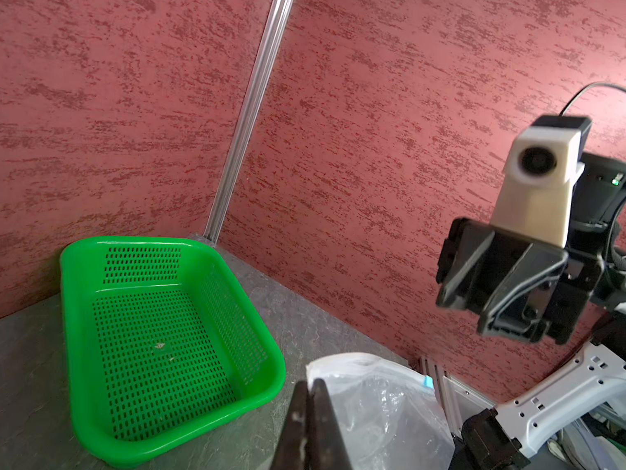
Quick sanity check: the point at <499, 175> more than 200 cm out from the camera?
No
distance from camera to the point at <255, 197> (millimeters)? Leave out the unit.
838
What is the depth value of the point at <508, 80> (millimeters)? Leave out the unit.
610
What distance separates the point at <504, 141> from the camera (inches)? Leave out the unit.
25.1
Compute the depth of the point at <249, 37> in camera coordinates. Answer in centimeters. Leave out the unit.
64.8
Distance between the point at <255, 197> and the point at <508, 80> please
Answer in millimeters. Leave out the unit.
675
